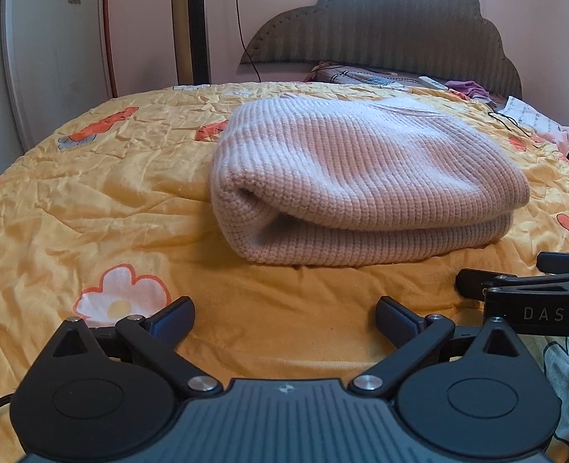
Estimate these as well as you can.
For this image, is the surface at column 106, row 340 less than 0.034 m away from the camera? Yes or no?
No
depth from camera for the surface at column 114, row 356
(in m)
About 0.081 m
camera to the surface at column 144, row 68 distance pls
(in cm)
About 119.0 cm
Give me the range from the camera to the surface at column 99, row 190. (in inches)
About 9.2 in
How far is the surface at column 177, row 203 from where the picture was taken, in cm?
About 21.5 cm
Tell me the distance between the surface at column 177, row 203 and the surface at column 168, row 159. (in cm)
About 9.8 cm
